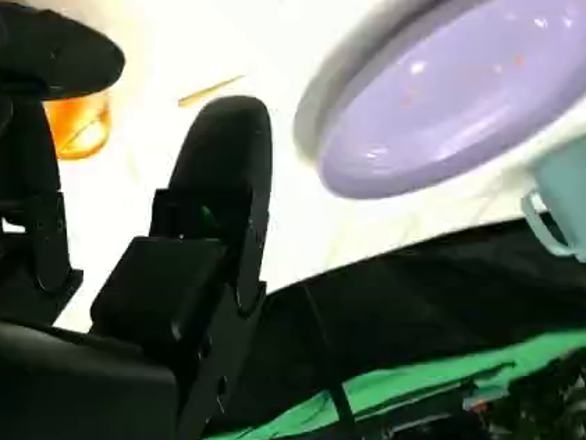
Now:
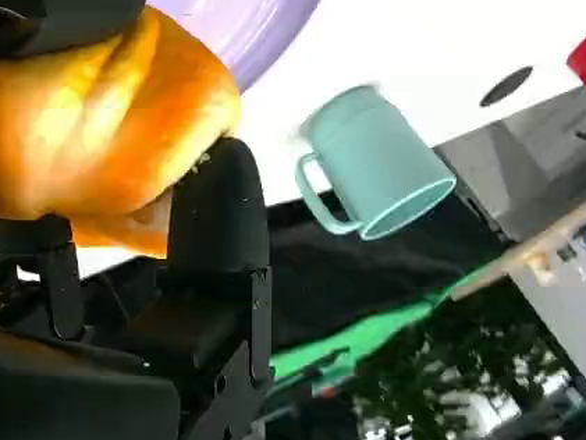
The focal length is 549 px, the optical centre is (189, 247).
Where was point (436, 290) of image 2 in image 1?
out of view
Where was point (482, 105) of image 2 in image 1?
out of view
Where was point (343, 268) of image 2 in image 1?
[520, 285]
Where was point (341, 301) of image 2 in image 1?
[517, 316]
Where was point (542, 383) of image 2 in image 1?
out of view
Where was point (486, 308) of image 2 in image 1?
out of view
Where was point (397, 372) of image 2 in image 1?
[544, 404]
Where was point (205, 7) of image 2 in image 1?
[502, 93]
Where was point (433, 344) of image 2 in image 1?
out of view
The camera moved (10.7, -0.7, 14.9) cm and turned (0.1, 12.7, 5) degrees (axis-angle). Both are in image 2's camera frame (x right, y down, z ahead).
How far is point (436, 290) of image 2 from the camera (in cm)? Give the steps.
Match in image 1: out of view, so can't triangulate
Depth by eye ≈ 94.5 cm
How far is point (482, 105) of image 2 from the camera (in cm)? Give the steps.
Match in image 1: out of view, so can't triangulate
Depth by eye ≈ 56.2 cm
